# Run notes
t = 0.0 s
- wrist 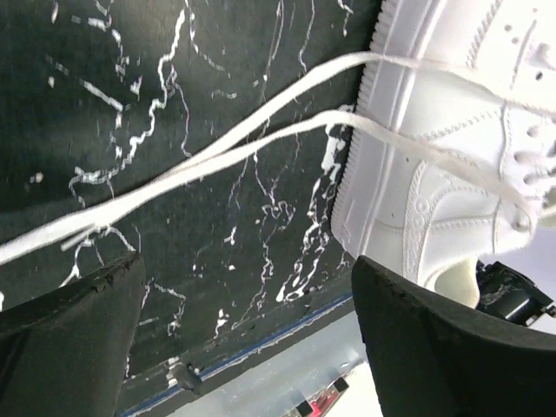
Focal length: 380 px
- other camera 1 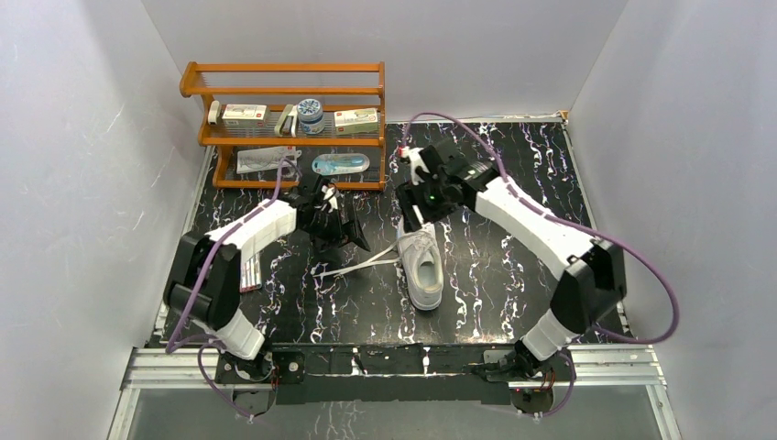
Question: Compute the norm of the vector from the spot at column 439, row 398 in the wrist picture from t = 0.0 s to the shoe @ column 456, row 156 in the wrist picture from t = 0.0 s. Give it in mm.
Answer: roughly 150 mm

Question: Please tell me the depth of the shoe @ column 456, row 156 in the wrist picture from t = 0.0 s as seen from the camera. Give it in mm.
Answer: Approximately 202 mm.

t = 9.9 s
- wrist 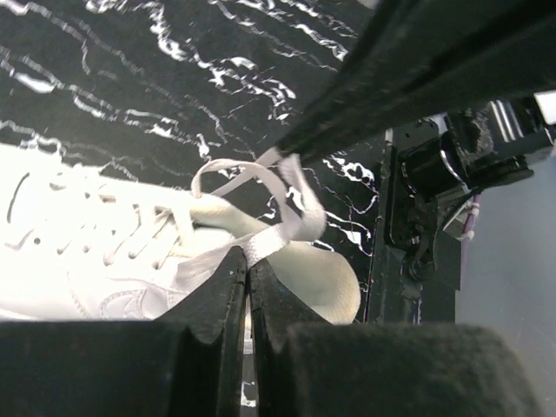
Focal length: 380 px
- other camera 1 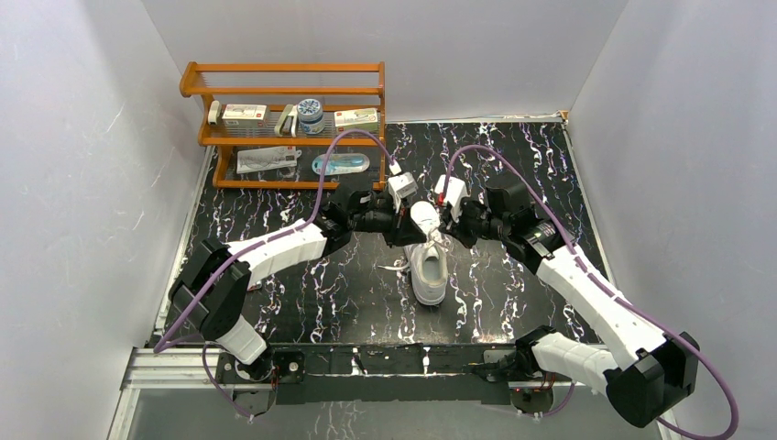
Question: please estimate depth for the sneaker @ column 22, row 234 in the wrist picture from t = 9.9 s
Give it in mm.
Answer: 184 mm or so.

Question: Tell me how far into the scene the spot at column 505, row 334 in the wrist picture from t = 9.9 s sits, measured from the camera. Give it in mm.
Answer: 459 mm.

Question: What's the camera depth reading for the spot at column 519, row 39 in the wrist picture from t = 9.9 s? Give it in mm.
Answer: Close to 85 mm.

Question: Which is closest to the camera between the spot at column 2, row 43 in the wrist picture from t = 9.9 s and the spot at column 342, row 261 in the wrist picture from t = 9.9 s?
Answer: The spot at column 342, row 261 in the wrist picture from t = 9.9 s, I think.

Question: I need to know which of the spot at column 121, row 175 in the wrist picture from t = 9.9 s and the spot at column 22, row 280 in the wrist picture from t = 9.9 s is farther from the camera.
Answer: Looks like the spot at column 121, row 175 in the wrist picture from t = 9.9 s.

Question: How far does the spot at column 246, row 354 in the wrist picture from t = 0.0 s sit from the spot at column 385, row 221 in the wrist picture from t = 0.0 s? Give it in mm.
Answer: About 230 mm.

